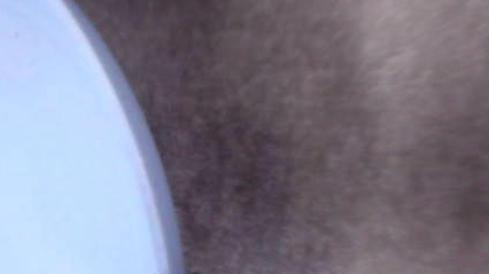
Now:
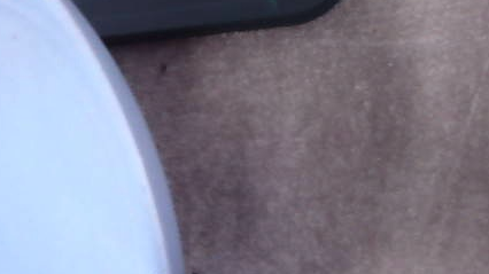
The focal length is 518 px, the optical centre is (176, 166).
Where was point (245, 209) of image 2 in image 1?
[296, 162]
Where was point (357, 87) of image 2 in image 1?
[473, 2]
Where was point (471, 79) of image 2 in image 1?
out of view
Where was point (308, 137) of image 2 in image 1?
[393, 70]
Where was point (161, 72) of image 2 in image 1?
out of view
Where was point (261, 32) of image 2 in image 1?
out of view
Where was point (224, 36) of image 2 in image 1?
out of view
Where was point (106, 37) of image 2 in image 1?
out of view
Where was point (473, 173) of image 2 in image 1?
out of view
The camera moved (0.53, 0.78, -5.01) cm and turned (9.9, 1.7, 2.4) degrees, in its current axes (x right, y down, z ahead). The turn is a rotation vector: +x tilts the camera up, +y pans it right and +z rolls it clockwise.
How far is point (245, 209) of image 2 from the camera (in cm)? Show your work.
Same point in image 1: (296, 162)
Lens distortion: small
With the camera's turn undone = (296, 162) rotated by (-9.9, -1.7, -2.4) degrees = (283, 247)
Disparity in x = 283 - 245 = 38 px
Pixels from centre = 283 - 176 = 107 px
Depth = (focal length * move right - pixels from centre * move ahead) / disparity = (518 * 0.53 - 107 * (-5.01)) / 38 = (274.54 - (-536.07)) / 38 = 810.61 / 38 = 21.3 cm
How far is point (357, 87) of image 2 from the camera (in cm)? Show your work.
Same point in image 1: (473, 2)
Lens distortion: small
With the camera's turn undone = (473, 2) rotated by (-9.9, -1.7, -2.4) degrees = (437, 87)
Disparity in x = 437 - 357 = 80 px
Pixels from centre = 437 - 176 = 261 px
Depth = (focal length * move right - pixels from centre * move ahead) / disparity = (518 * 0.53 - 261 * (-5.01)) / 80 = (274.54 - (-1307.61)) / 80 = 1582.15 / 80 = 19.8 cm
